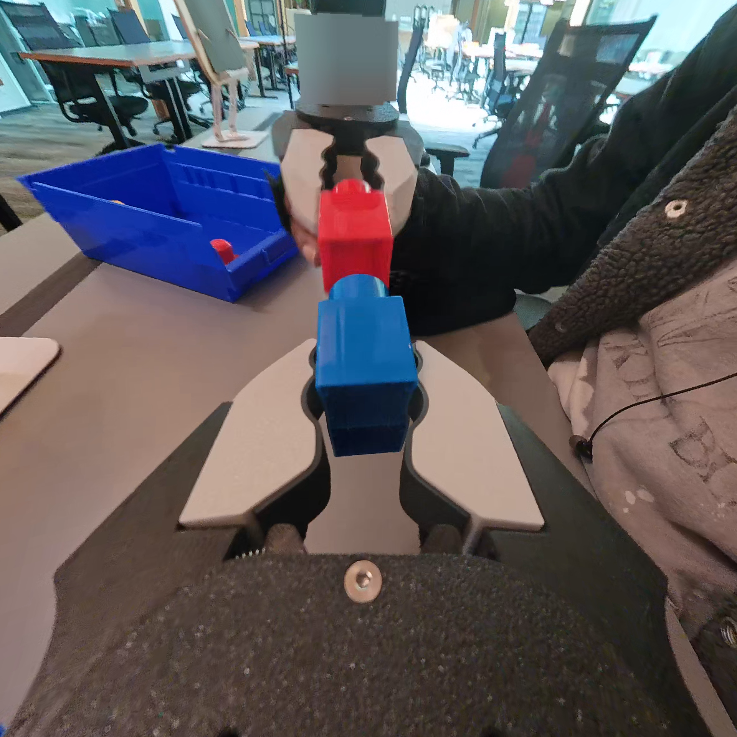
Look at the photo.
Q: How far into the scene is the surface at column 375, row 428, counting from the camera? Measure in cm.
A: 11.5 cm.
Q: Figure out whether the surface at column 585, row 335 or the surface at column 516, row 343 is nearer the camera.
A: The surface at column 585, row 335.
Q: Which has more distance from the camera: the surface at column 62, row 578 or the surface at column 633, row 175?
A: The surface at column 633, row 175.
